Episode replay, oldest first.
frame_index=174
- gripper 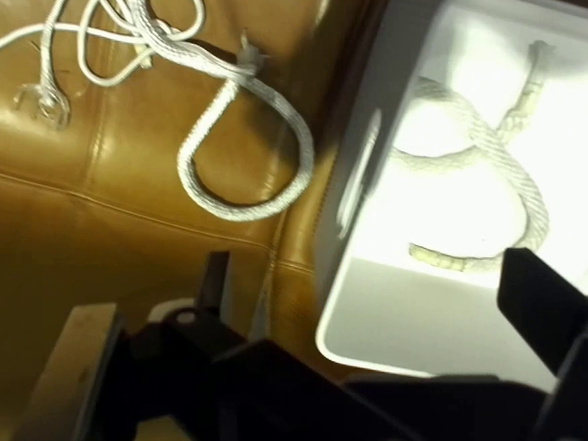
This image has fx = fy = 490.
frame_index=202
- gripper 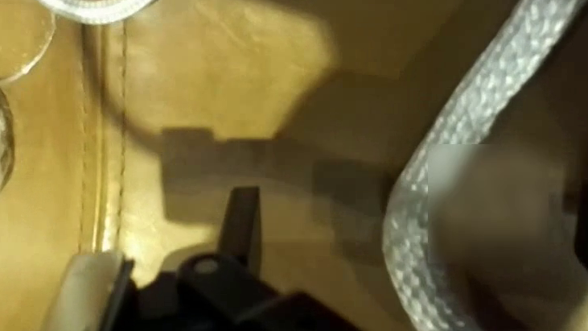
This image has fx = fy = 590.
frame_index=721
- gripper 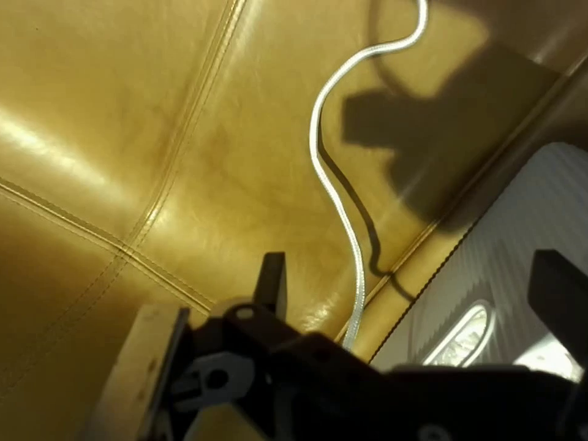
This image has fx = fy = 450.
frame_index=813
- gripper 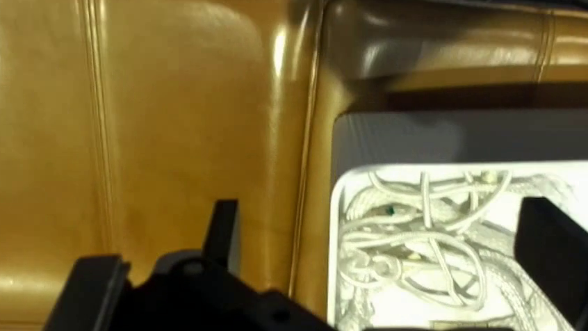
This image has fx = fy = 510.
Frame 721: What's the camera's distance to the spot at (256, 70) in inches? 13.2
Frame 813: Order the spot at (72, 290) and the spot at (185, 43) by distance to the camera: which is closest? spot at (72, 290)
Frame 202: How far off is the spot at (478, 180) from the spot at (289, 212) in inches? 2.1
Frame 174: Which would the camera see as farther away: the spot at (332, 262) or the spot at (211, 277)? spot at (332, 262)
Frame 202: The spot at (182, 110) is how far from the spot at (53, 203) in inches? 1.9
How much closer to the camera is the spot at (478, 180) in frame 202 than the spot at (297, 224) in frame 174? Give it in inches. 14.1
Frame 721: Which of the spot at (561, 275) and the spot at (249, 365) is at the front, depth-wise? spot at (249, 365)
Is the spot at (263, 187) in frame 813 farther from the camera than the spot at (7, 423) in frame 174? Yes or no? Yes
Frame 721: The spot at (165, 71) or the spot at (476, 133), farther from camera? spot at (165, 71)
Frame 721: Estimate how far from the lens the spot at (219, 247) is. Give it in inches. 15.8
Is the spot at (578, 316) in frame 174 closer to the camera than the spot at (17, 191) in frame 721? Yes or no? Yes
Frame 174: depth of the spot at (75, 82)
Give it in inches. 18.1
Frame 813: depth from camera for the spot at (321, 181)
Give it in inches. 20.3
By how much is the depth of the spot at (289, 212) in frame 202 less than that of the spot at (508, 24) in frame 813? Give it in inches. 12.4
